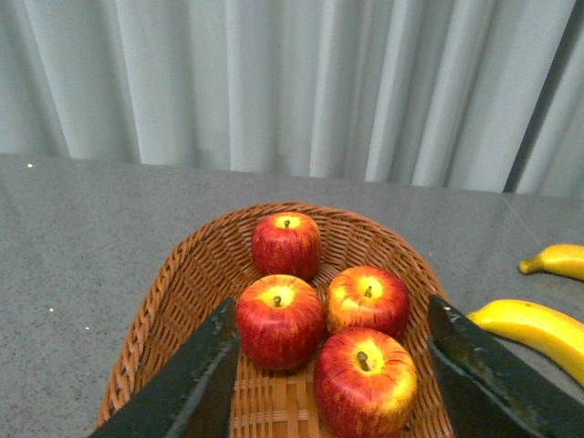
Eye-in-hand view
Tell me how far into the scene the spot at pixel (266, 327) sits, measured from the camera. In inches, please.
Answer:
10.2 in
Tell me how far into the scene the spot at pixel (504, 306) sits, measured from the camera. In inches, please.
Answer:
13.6 in
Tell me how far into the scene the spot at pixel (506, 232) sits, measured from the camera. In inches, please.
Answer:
20.5 in
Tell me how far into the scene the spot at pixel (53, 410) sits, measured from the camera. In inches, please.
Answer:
10.6 in
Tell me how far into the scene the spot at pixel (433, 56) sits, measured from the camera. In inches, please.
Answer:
21.7 in
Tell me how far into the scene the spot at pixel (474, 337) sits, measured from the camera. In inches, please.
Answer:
3.1 in
